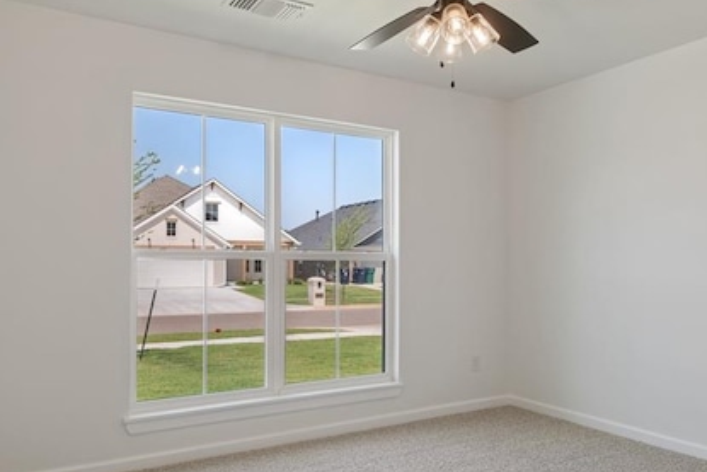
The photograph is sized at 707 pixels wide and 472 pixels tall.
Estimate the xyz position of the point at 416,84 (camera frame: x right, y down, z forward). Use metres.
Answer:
(0.46, -1.11, 4.29)

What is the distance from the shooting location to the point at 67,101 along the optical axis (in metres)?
3.08

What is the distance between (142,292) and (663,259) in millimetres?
3188

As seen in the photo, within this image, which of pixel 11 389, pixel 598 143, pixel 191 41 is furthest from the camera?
pixel 598 143

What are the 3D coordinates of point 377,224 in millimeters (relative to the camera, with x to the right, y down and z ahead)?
(175, -84, 4256)

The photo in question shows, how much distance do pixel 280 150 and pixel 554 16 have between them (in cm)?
181

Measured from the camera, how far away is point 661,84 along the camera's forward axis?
3.65 meters

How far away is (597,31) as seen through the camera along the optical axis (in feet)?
10.8

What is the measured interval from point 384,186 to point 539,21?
1564 millimetres

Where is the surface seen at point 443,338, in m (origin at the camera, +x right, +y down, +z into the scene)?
(0.68, 0.77, 4.35)

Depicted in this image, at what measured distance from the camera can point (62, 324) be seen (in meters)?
3.01

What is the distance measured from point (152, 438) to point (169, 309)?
73 cm

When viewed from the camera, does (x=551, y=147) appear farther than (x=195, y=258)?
Yes

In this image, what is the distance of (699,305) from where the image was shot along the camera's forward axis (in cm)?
341

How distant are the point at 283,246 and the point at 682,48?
2.74 m

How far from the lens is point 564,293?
4258mm

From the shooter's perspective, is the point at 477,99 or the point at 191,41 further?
the point at 477,99

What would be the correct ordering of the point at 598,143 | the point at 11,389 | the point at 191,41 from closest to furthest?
the point at 11,389
the point at 191,41
the point at 598,143

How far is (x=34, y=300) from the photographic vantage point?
9.67ft

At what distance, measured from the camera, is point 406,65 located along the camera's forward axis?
3.92 meters

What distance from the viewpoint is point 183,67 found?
11.2 ft

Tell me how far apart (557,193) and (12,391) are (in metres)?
3.71

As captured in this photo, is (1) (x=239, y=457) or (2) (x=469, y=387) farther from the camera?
(2) (x=469, y=387)
